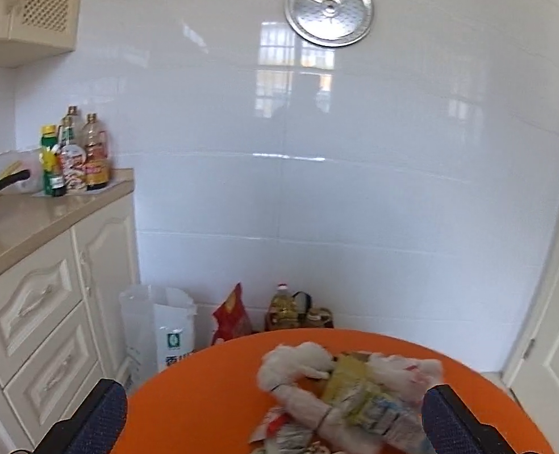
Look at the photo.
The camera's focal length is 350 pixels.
Operator: From the viewpoint of this shot, is the spot at (447, 154) under 97 inches away?
Robot: yes
Operator: Which one's nearer, the spot at (384, 314) or the spot at (508, 114)? Reply in plain English.
Robot: In the depth comparison of the spot at (384, 314) and the spot at (508, 114), the closer one is the spot at (508, 114).
Operator: Say the depth of the spot at (428, 74). [inches] No need to be exact. Reply in plain English.
Robot: The camera sees the spot at (428, 74) at a depth of 43 inches.
Operator: Tell me how far into the scene the spot at (513, 285) sits, measured from the camera. [inches] No need to be exact. Reply in plain English.
Robot: The estimated depth of the spot at (513, 285) from the camera is 50 inches.
Operator: Which is farther out, the spot at (145, 313) or the spot at (309, 417)? Reply in plain English.
Robot: Checking the spot at (145, 313) against the spot at (309, 417), the farther from the camera turns out to be the spot at (145, 313).
Operator: Distance between the spot at (309, 417) and the spot at (513, 285) please
[inches] No need to be exact. Reply in plain English.
Robot: distance from the spot at (309, 417) to the spot at (513, 285) is roughly 52 inches
Operator: Between the spot at (428, 74) and the spot at (508, 114), how far is it? [inches] No need to be exact. Reply in plain English.
Robot: The distance from the spot at (508, 114) to the spot at (428, 74) is 14 inches.
